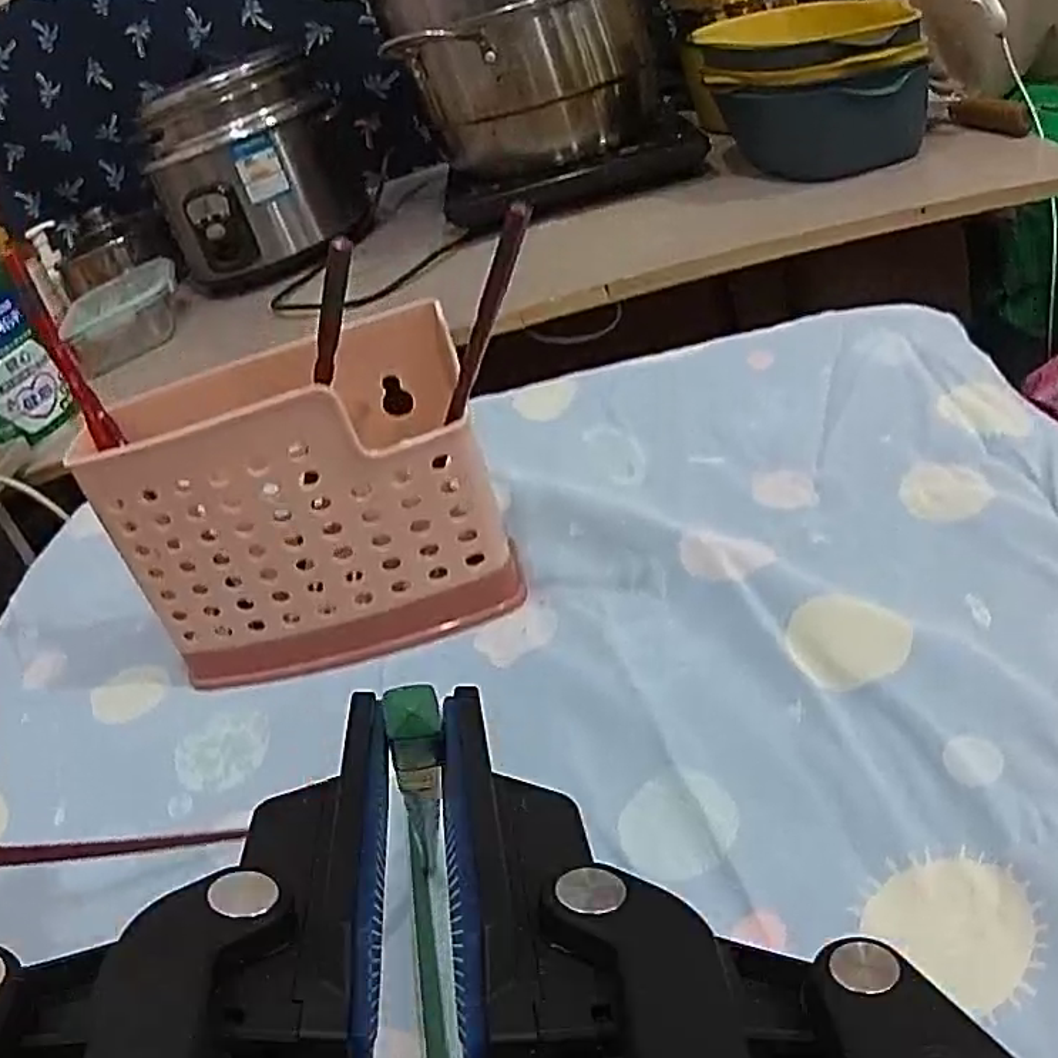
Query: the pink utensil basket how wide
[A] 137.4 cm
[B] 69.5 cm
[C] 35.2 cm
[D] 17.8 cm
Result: D
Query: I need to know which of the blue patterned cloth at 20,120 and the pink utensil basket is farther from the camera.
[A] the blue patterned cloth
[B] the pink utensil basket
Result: A
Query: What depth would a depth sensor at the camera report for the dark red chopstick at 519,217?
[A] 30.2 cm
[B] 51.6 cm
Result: A
